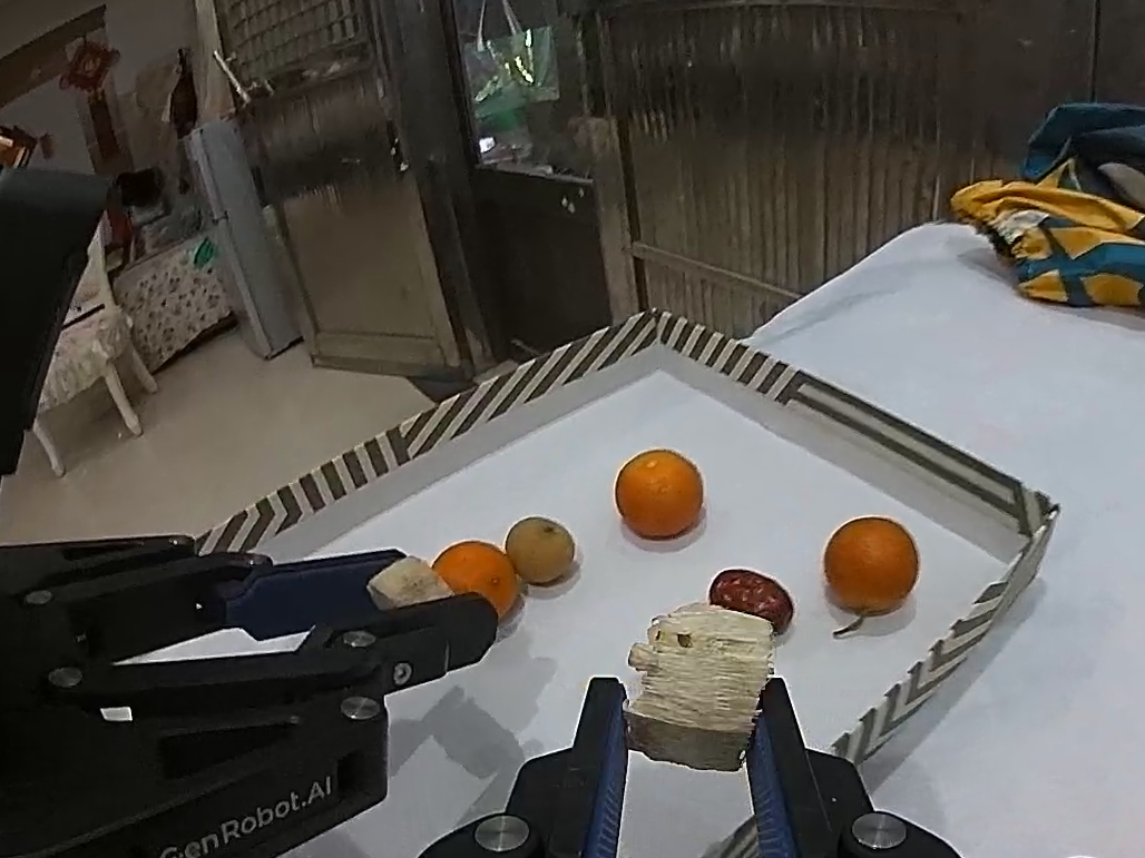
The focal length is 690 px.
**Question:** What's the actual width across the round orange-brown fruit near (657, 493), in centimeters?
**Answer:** 3.3 centimeters

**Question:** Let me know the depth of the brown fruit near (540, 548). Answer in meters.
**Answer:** 0.241 meters

